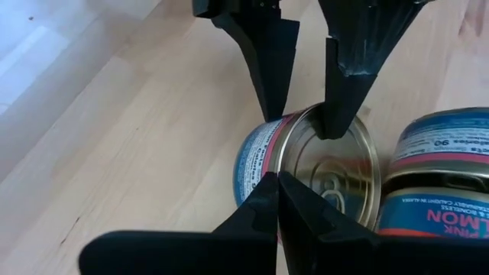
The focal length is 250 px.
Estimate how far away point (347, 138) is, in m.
0.14
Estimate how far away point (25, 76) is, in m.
0.23
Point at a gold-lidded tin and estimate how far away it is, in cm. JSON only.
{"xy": [333, 165], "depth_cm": 13.4}
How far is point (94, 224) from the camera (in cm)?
18.1
